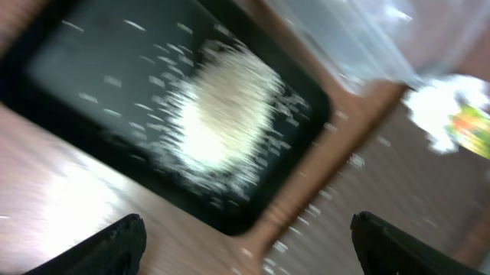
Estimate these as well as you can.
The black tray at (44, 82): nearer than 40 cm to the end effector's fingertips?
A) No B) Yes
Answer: B
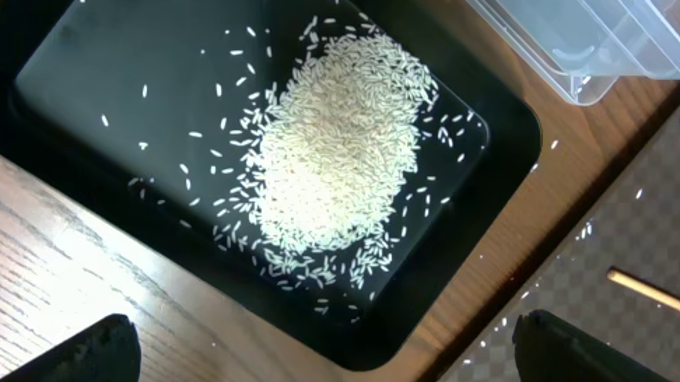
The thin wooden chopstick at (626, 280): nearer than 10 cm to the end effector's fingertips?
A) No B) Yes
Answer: A
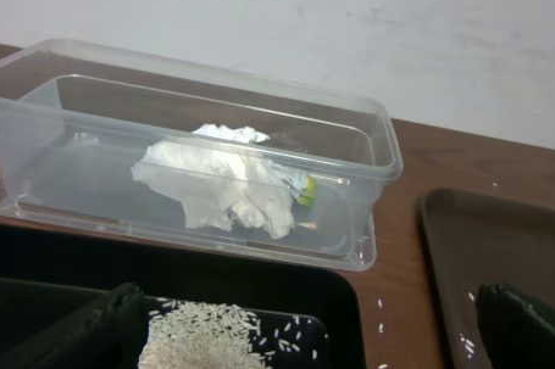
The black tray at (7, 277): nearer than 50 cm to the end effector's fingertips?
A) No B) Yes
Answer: B
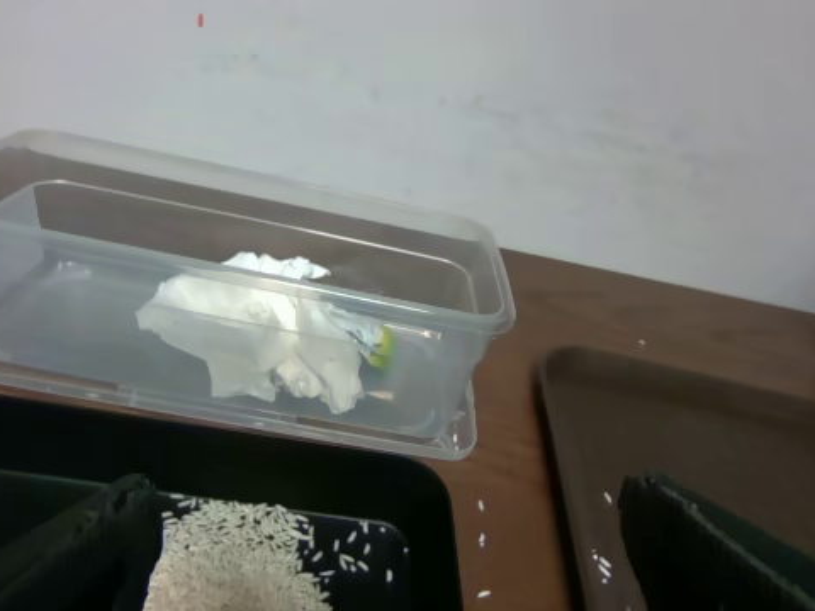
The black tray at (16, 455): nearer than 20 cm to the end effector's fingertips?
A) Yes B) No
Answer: B
